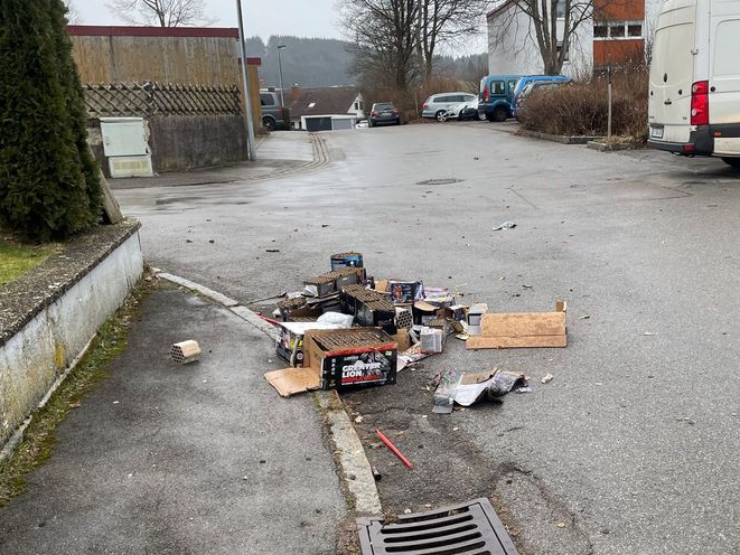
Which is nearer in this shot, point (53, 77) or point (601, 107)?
point (53, 77)

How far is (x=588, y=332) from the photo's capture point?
550cm

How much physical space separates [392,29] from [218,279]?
52.6 m

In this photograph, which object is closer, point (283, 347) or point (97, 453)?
point (97, 453)

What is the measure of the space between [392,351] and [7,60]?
371 centimetres

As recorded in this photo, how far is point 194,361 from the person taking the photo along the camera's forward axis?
17.3 feet

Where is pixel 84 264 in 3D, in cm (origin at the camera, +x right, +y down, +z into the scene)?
(-210, -9, 542)

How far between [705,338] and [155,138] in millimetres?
17625

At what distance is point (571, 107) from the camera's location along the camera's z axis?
72.4 ft

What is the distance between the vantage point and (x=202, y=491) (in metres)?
3.49

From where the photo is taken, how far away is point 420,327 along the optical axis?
5673 mm

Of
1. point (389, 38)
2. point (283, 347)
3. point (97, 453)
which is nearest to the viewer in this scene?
point (97, 453)

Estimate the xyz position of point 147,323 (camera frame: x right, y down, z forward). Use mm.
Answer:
(-1846, 385, 6110)

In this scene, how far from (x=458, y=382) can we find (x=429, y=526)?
1.61 metres

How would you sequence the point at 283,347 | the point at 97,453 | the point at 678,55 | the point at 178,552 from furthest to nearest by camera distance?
the point at 678,55 > the point at 283,347 > the point at 97,453 > the point at 178,552

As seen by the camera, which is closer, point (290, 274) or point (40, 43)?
point (40, 43)

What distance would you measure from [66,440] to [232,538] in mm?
1425

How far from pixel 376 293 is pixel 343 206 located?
23.8 feet

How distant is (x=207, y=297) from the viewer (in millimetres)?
6983

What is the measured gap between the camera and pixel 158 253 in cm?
930

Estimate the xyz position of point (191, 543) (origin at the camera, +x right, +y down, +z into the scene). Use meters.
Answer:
(-0.74, 1.11, 3.09)

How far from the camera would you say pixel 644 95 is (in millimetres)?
20729

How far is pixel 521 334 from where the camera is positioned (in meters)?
5.37
